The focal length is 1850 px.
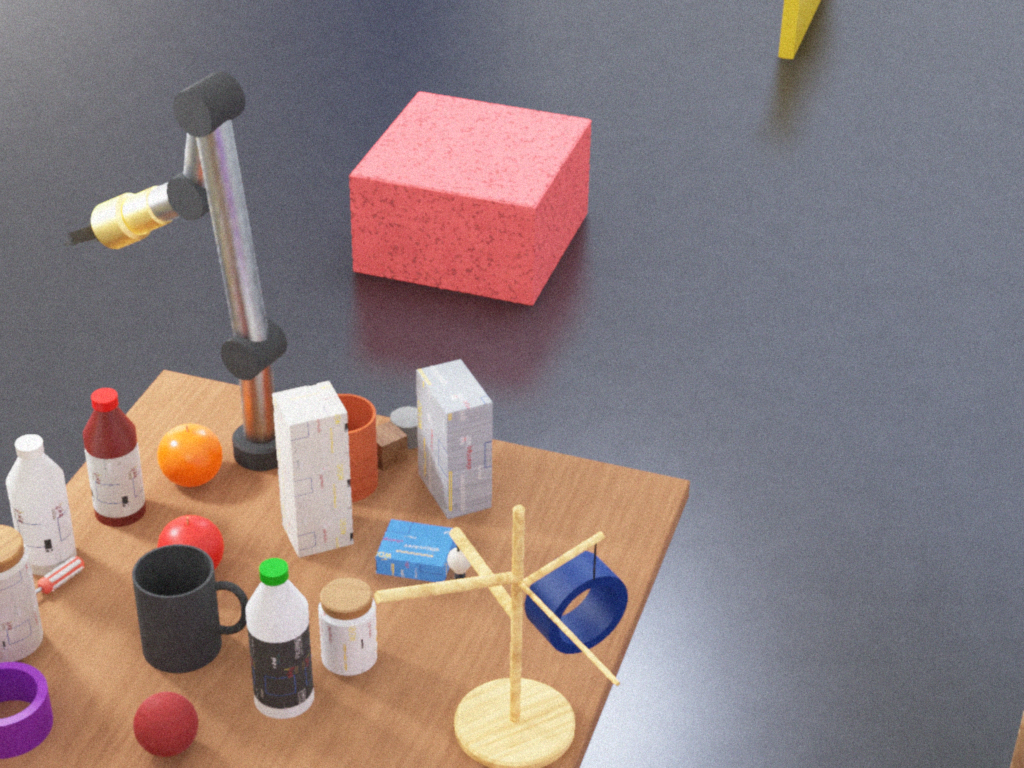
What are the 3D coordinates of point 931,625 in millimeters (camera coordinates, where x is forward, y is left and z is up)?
(3087, -701, -403)

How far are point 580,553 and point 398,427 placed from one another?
47.8 cm

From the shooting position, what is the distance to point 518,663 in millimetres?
1930

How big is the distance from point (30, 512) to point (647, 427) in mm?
1619

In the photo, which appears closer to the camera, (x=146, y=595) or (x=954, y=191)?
(x=146, y=595)

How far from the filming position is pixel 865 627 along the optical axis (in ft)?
10.109

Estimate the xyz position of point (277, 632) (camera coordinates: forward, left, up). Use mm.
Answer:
(1926, 244, -259)

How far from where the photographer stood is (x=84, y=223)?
411.7cm

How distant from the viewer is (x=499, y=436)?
3.497 m

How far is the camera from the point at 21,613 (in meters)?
2.030

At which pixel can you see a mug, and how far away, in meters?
[182,618], 2.009 meters

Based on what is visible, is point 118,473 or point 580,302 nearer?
point 118,473

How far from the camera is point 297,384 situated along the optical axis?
142.76 inches

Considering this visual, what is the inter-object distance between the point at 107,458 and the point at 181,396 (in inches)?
11.61

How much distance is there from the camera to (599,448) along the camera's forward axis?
347.1cm

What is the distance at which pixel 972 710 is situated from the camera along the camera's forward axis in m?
2.928

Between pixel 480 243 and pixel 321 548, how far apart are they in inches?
66.03

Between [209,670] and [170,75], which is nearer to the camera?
[209,670]

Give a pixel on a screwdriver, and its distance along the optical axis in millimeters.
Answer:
(60,575), 2158 millimeters
